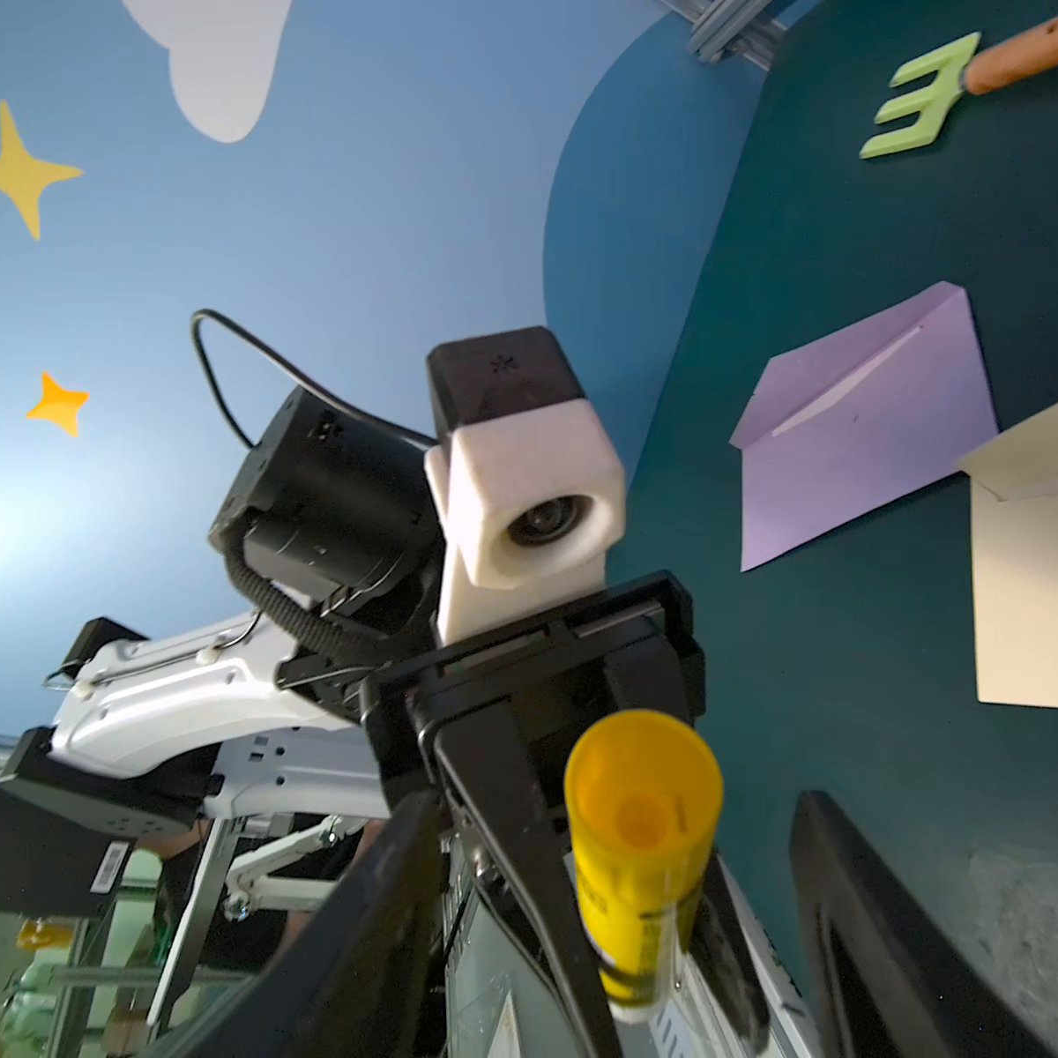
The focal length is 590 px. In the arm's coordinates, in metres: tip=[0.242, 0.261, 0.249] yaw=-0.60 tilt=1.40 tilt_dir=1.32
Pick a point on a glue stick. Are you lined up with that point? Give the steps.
Glue stick: pixel (641, 780)
Where the gripper would land if lowered vertically: (631, 837)
Error right in the image ≈ 0.002 m
Error up in the image ≈ 0.008 m
Image right, in the arm's axes = (cos(yaw), sin(yaw)) = (cos(-0.60), sin(-0.60)) = (0.825, -0.565)
Image up, in the arm's axes = (-sin(yaw), cos(yaw)) = (0.565, 0.825)
Move = error right * image right + error up * image up = 0.002 * (0.825, -0.565) + 0.008 * (0.565, 0.825) = (0.006, 0.005) m
Target = tip + move = (0.242, 0.261) + (0.006, 0.005) = (0.248, 0.266) m
Distance to move = sqrt(0.006^2 + 0.005^2) = 0.008 m
Lined up (within 0.02 m)? 0.008 < 0.02, so yes
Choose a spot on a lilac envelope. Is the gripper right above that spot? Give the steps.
Lilac envelope: pixel (865, 416)
Where the gripper would land if lowered vertically: (631, 837)
Error right in the image ≈ -0.069 m (measured parallel to the ground, though from here the point appears right of the landing spot)
Error up in the image ≈ 0.286 m
Image right, in the arm's axes = (cos(yaw), sin(yaw)) = (cos(-0.60), sin(-0.60)) = (0.825, -0.565)
Image up, in the arm's axes = (-sin(yaw), cos(yaw)) = (0.565, 0.825)
Move = error right * image right + error up * image up = -0.069 * (0.825, -0.565) + 0.286 * (0.565, 0.825) = (0.105, 0.275) m
Target = tip + move = (0.242, 0.261) + (0.105, 0.275) = (0.347, 0.536) m
Distance to move = sqrt(0.105^2 + 0.275^2) = 0.294 m
Lined up (within 0.02 m)? 0.294 >= 0.02, so no
